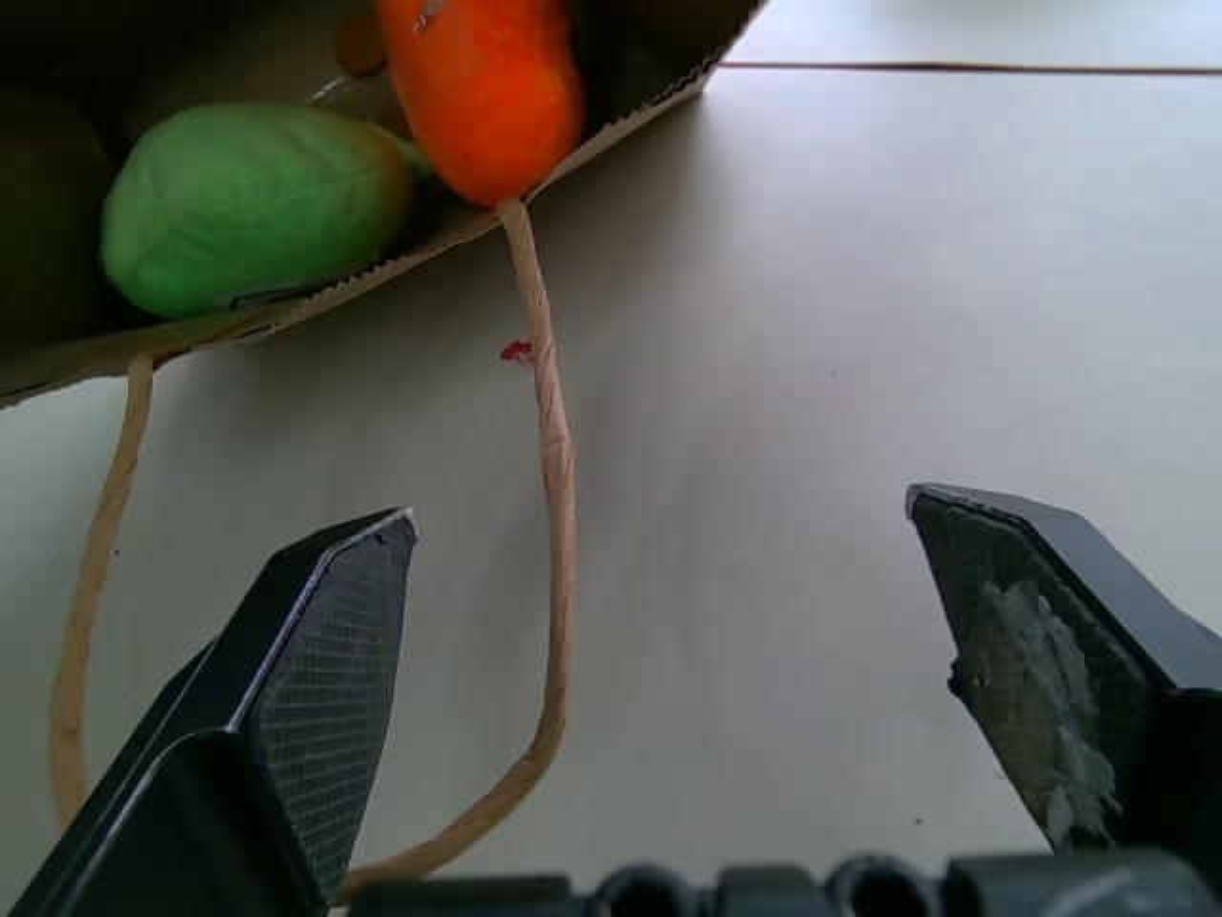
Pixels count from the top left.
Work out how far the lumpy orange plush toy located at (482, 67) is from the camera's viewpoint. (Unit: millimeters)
177

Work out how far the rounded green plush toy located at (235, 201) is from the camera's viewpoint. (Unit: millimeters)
187

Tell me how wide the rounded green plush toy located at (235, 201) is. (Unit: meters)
0.049

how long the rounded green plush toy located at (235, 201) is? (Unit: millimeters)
81

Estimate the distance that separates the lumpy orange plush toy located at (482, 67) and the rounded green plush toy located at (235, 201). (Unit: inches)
2.8

